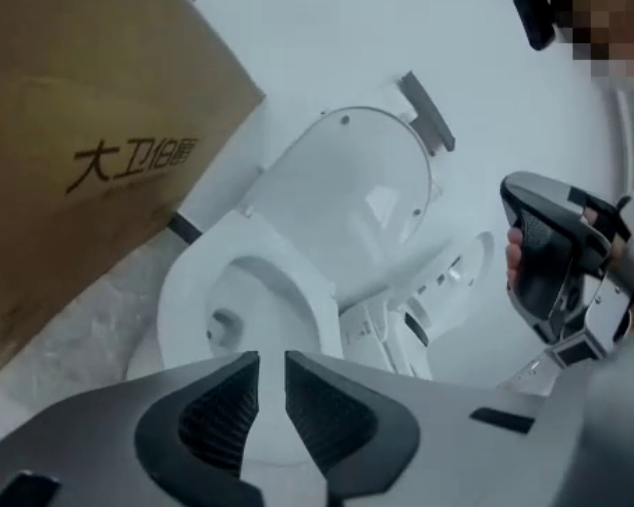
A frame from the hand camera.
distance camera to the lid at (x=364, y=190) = 46.9 centimetres
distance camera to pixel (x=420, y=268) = 94.1 centimetres
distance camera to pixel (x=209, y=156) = 58.0 centimetres
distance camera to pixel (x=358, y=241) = 51.7 centimetres
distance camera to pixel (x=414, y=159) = 45.9 centimetres
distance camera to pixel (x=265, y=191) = 43.3 centimetres
